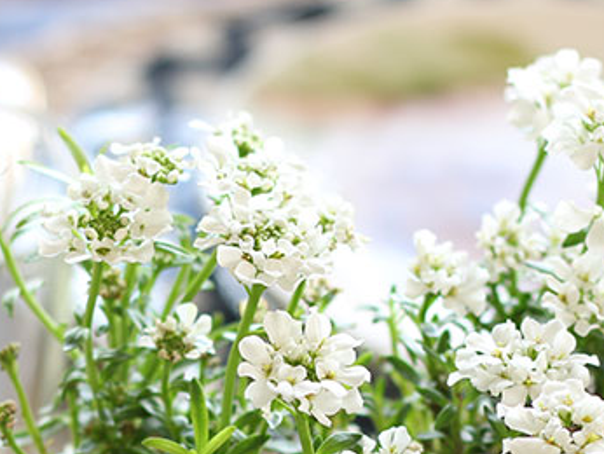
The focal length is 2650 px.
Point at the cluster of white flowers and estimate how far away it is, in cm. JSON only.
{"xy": [266, 212], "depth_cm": 39.6}
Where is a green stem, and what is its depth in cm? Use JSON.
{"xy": [16, 269], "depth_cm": 42.9}
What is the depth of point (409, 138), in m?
0.794
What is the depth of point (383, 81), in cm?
80.5
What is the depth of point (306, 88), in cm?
79.5
